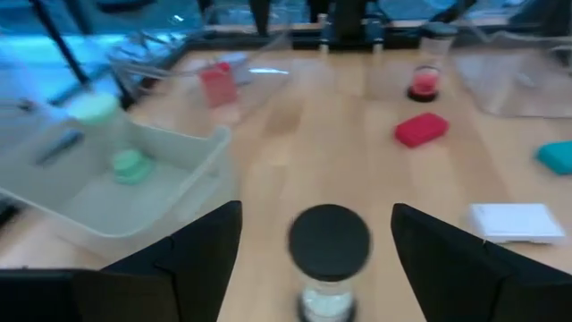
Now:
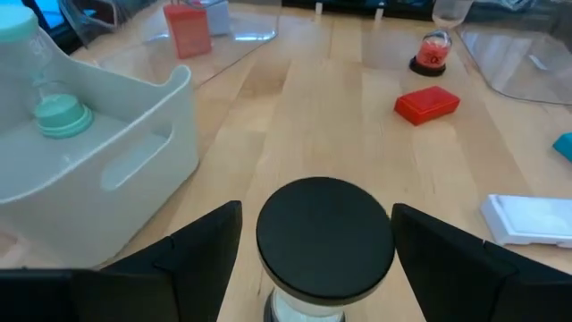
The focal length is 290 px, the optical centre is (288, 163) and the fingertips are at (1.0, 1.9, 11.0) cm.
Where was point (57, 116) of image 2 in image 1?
[130, 168]
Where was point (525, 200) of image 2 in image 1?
[502, 207]
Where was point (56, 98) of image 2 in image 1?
[126, 154]
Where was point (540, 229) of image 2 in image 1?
[514, 229]
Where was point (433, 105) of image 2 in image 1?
[425, 131]
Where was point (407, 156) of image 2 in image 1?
[405, 175]
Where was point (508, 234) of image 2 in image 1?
[486, 235]
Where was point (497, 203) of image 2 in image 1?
[478, 210]
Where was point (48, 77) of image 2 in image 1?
[120, 138]
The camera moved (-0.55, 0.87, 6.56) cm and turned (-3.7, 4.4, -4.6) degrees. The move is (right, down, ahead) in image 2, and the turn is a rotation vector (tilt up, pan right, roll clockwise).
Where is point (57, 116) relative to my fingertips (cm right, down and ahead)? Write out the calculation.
In image 1: (130, 168)
Lens distortion: small
With the camera's turn undone = (130, 168) rotated by (3.7, -4.4, 4.6) degrees = (100, 135)
Parallax in x = 100 - 57 = 43 px
Pixels from centre = 100 - 288 = -188 px
Depth = (focal length * move right - pixels from centre * move ahead) / parallax = (290 * (-0.55) - (-188) * 6.56) / 43 = (-159.5 - (-1233.28)) / 43 = 1073.78 / 43 = 25.0 cm
Right of the camera: about -20.2 cm
Down from the camera: about -4.1 cm
Offset = (right, down, depth) - fingertips = (-20.2, -4.1, 25.0) - (1.0, 1.9, 11.0) = (-21.2, -6.0, 14.0) cm
Between the fingers? no
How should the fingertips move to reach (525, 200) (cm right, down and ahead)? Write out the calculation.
In image 1: (502, 207)
Lens distortion: small
With the camera's turn undone = (502, 207) rotated by (3.7, -4.4, 4.6) degrees = (465, 201)
Parallax in x = 465 - 525 = -60 px
Pixels from centre = 465 - 288 = 177 px
Depth = (focal length * move right - pixels from centre * move ahead) / parallax = (290 * (-0.55) - 177 * 6.56) / (-60) = (-159.5 - 1161.12) / (-60) = -1320.62 / (-60) = 22.0 cm
Right of the camera: about 18.2 cm
Down from the camera: about 2.8 cm
Offset = (right, down, depth) - fingertips = (18.2, 2.8, 22.0) - (1.0, 1.9, 11.0) = (17.2, 0.9, 11.0) cm
Between the fingers? no
